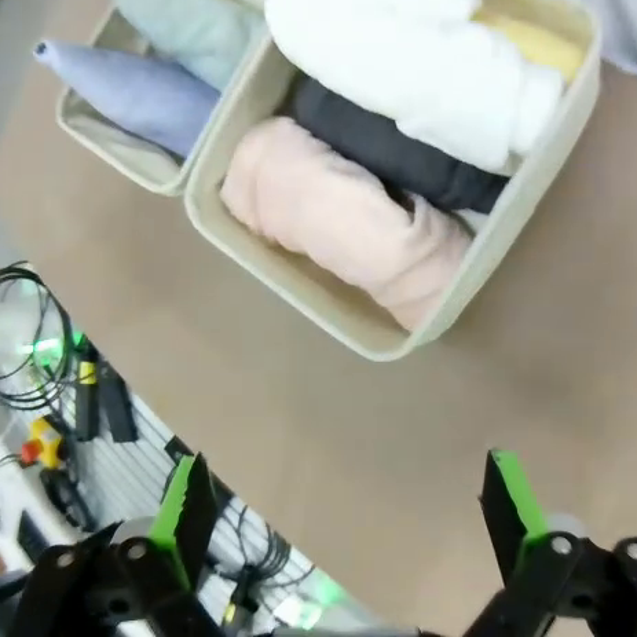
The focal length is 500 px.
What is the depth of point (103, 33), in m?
0.419
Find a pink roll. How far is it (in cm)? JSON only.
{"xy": [292, 190], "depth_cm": 39.5}
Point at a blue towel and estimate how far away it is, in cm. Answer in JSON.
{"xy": [146, 94], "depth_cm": 41.7}
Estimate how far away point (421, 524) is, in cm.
47.4
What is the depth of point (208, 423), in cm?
56.0
